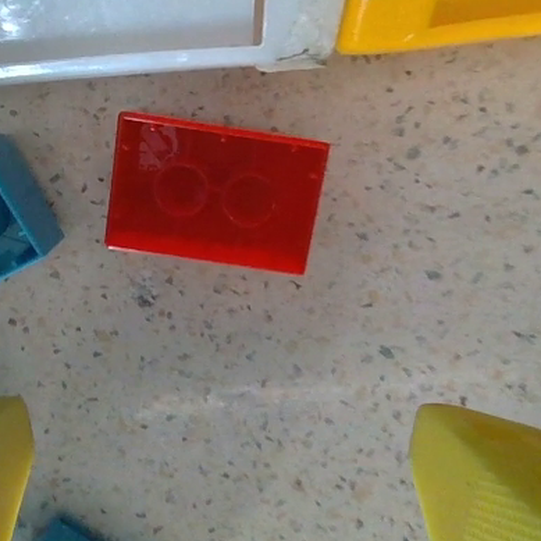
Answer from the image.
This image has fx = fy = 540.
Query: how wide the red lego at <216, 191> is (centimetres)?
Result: 3.1 cm.
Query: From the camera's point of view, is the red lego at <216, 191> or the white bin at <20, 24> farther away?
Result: The red lego.
